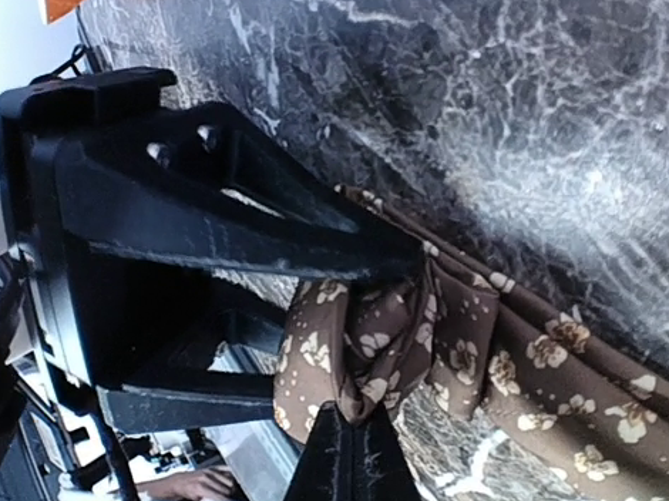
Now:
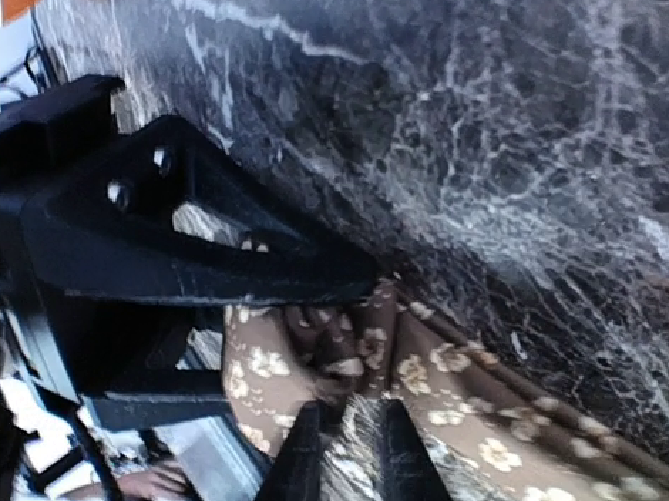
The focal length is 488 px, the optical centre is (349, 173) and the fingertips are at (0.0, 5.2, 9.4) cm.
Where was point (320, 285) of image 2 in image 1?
[361, 258]
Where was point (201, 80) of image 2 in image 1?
[246, 60]
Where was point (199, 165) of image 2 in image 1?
[244, 147]
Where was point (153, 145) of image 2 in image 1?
[197, 123]
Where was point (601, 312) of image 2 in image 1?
out of view
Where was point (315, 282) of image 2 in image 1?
[355, 254]
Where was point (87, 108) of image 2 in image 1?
[134, 86]
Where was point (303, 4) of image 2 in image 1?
out of view
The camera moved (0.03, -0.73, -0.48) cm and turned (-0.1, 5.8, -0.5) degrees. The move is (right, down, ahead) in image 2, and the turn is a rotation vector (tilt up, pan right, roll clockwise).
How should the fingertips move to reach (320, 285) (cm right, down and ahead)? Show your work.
Same point in image 1: (361, 258)
Lens distortion: small
With the camera's turn undone = (361, 258) rotated by (0.1, -5.8, 0.5) degrees = (311, 257)
Parallax in y = 257 - 285 = -28 px
Pixels from centre = 257 - 173 = 84 px
Depth = (focal length * move down - pixels from centre * move ahead) / parallax = (488 * (-0.73) - 84 * (-0.48)) / (-28) = (-356.24 - (-40.32)) / (-28) = -315.92 / (-28) = 11.3 cm
Right of the camera = (x - centre x) * depth / focal length = (320 - 349) * 11.3 / 488 = -0.7 cm
Down from the camera = (y - centre y) * depth / focal length = (285 - 173) * 11.3 / 488 = 2.6 cm
From the fingertips = (right, down, depth) - fingertips = (-0.7, 2.6, 11.3) - (0.0, 5.2, 9.4) = (-0.7, -2.6, 1.9) cm
If I closed now, would that point be between the fingertips? no
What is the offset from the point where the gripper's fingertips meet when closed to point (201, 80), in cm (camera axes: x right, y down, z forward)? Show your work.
Same point in image 1: (246, 60)
Lens distortion: small
With the camera's turn undone = (246, 60) rotated by (0.1, -5.8, 0.5) degrees = (194, 55)
Parallax in y = 55 - 80 = -25 px
Pixels from centre = 55 - 173 = -118 px
Depth = (focal length * move down - pixels from centre * move ahead) / parallax = (488 * (-0.73) - (-118) * (-0.48)) / (-25) = (-356.24 - 56.64) / (-25) = -412.88 / (-25) = 16.5 cm
Right of the camera ≈ -5.2 cm
Down from the camera ≈ -3.3 cm
From the fingertips = (right, down, depth) - fingertips = (-5.2, -3.3, 16.5) - (0.0, 5.2, 9.4) = (-5.2, -8.5, 7.1) cm
If I closed now, would that point be between the fingertips? no
